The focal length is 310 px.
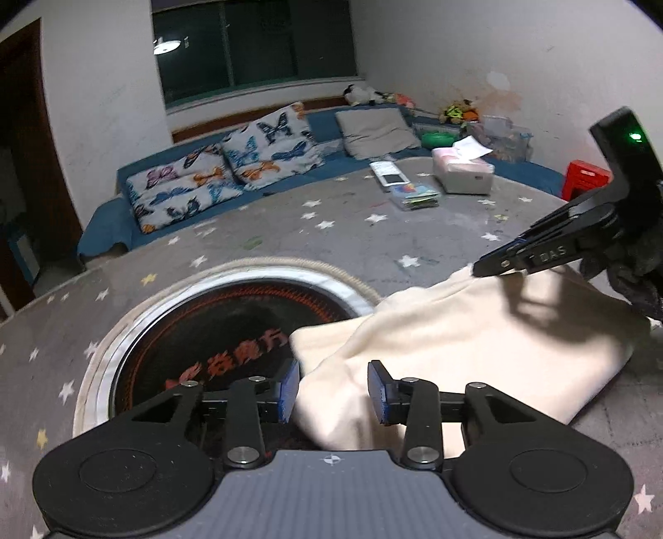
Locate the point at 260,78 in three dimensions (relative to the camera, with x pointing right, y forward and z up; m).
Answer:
(-0.682, 2.299, 1.967)

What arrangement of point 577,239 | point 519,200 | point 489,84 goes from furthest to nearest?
point 489,84 > point 519,200 > point 577,239

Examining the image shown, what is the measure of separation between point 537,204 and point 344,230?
341mm

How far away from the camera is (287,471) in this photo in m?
0.055

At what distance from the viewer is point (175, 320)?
0.290 m

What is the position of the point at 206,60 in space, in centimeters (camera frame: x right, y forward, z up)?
(-110.4, 194.0, 199.5)

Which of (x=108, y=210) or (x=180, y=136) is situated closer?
(x=108, y=210)

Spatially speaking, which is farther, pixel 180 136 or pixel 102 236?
pixel 180 136

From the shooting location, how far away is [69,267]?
171.4cm

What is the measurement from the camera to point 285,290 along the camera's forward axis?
0.310m

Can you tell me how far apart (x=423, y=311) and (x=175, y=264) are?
33.2 cm

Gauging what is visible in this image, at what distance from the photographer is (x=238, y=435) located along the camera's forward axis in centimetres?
6.6

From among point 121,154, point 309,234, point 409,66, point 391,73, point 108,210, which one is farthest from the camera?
point 391,73

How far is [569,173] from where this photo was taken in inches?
50.44

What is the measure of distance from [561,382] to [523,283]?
97mm

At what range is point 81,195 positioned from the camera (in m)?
1.403

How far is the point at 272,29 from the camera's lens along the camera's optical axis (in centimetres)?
207.7

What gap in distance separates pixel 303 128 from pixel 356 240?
5.949 feet

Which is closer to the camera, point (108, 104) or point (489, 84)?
point (108, 104)

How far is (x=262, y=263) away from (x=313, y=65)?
307.8cm

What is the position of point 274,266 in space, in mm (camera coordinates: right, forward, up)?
(-68, 349, 28)

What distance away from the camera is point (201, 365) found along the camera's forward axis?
0.239 meters

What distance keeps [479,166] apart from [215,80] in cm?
265.3
